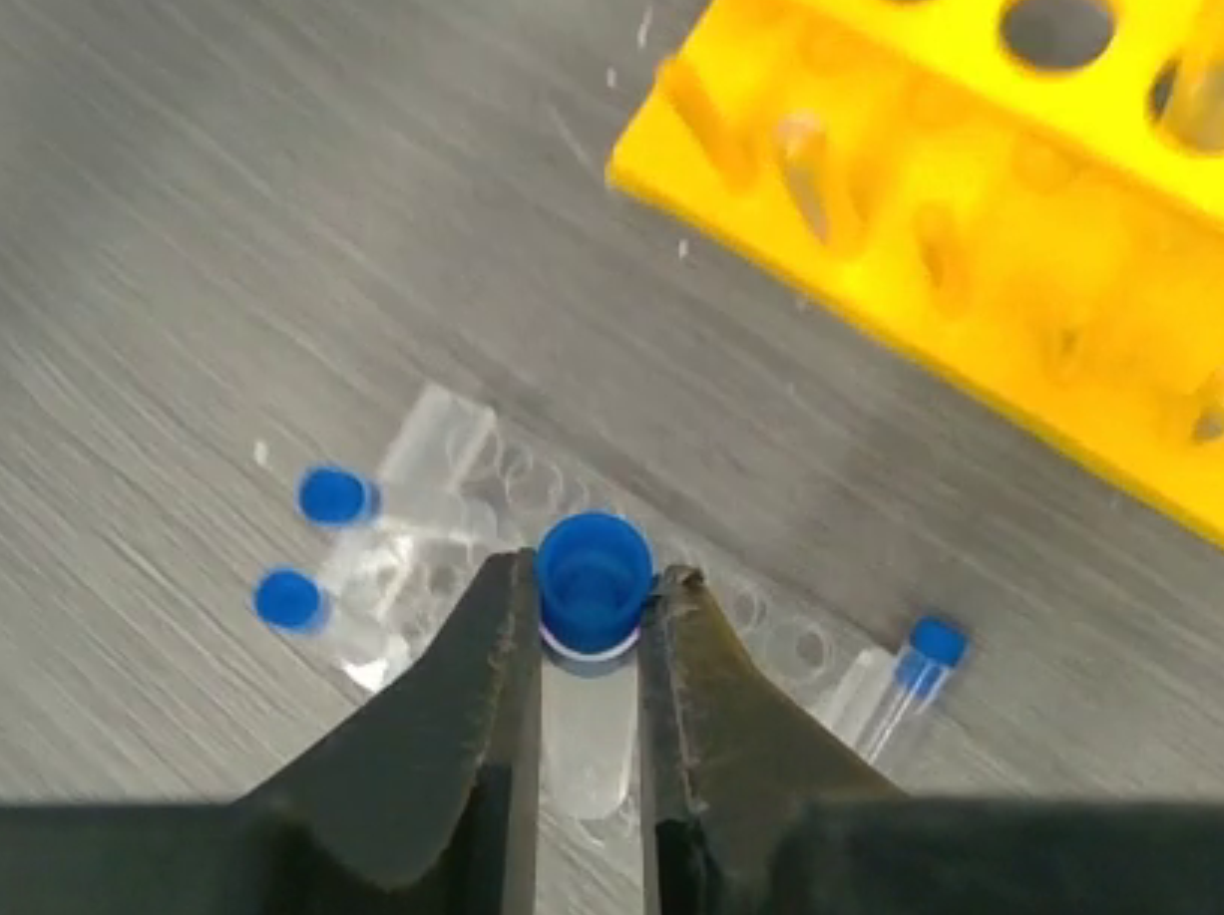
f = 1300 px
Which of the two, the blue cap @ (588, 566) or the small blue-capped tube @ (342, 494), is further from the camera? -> Looks like the small blue-capped tube.
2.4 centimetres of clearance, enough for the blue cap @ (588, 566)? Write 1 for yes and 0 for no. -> 1
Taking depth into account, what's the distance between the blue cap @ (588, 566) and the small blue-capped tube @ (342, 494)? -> Straight line: 15.5 centimetres.
